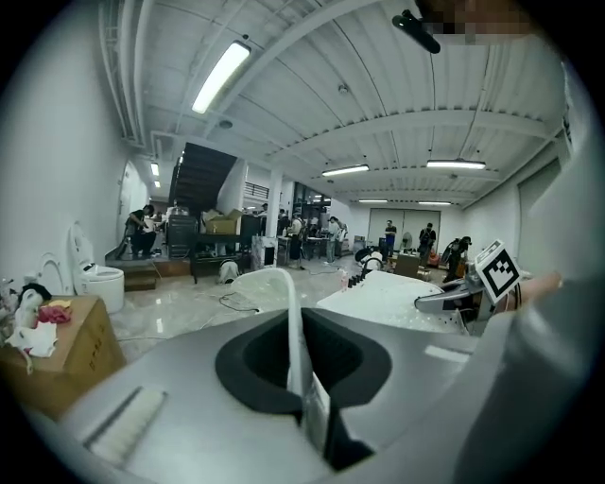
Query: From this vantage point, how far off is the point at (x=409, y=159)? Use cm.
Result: 250.5 centimeters
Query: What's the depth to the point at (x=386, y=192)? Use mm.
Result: 4926 millimeters
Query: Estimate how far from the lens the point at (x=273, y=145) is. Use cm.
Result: 287.4 centimeters
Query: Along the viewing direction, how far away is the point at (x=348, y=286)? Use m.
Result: 1.287 meters
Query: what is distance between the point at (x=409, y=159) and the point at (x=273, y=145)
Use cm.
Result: 313.9 centimeters
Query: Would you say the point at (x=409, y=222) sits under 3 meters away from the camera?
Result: nope
